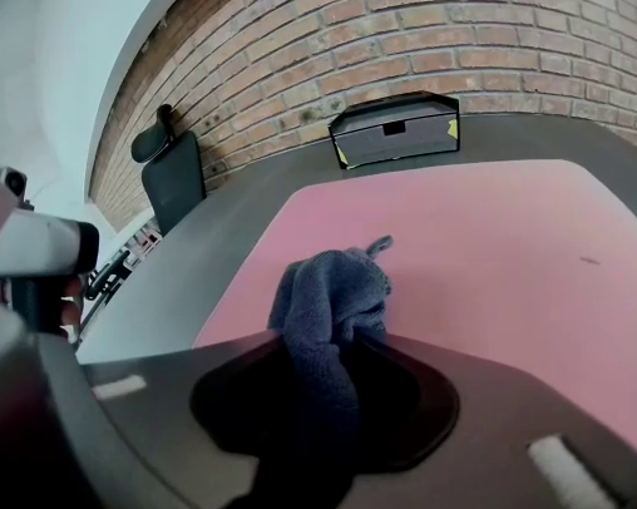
In the actual world, the surface at (x=364, y=326) is how far from the dark blue-grey cloth at (x=331, y=291)? Answer in m. Reply in plain English.
Answer: roughly 0.026 meters
In the actual world, the dark chair at (x=174, y=183) is how far from the black box at (x=394, y=128)? Answer in m. Reply in plain English.
Answer: roughly 0.847 meters
In the actual world, the surface at (x=289, y=253) is how far from the surface at (x=294, y=255)? Answer in m. Reply in plain English.
Answer: roughly 0.007 meters
In the actual world, the surface at (x=207, y=191) is how far from the surface at (x=342, y=342)? Answer in m. Reply in plain English.
Answer: roughly 1.034 meters
In the actual world, the surface at (x=228, y=236) is how far from the surface at (x=396, y=351)? Answer in m. Reply in plain English.
Answer: roughly 0.278 meters
Which one's nearer, the dark blue-grey cloth at (x=331, y=291) or the dark chair at (x=174, y=183)? Reply in plain English.
Answer: The dark blue-grey cloth is in front.
Camera-wise, the surface at (x=289, y=253) or the black box at (x=394, y=128), which is closer? Reply in plain English.
Answer: The surface at (x=289, y=253) sits closer.
Say the depth of the surface at (x=294, y=255). Answer in m. Reply in plain English.
Answer: 0.192 meters.
